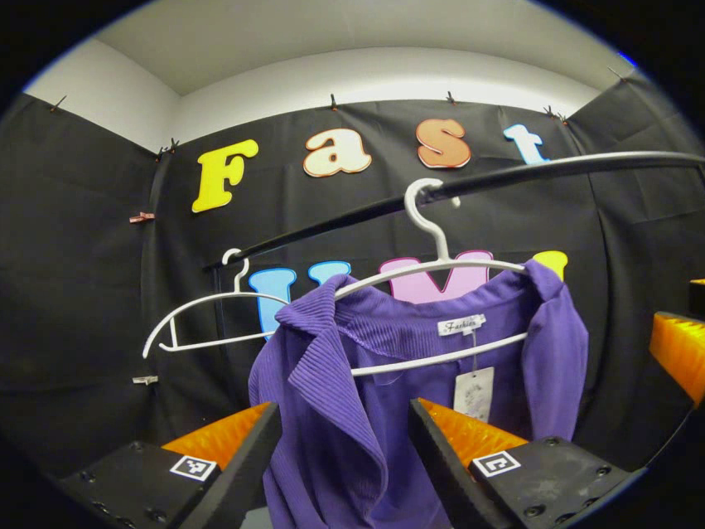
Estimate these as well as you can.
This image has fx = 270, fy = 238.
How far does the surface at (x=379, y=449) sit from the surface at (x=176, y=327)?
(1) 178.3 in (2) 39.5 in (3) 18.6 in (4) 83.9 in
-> (2) 39.5 in
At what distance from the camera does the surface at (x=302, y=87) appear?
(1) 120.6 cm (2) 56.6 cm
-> (1) 120.6 cm
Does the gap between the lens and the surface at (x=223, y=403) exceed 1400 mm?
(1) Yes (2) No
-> (2) No
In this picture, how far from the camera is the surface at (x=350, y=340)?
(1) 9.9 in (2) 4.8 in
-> (1) 9.9 in
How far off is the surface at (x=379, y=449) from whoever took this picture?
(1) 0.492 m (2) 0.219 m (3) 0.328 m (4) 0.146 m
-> (4) 0.146 m
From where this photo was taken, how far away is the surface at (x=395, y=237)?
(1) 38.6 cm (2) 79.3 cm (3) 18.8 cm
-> (2) 79.3 cm
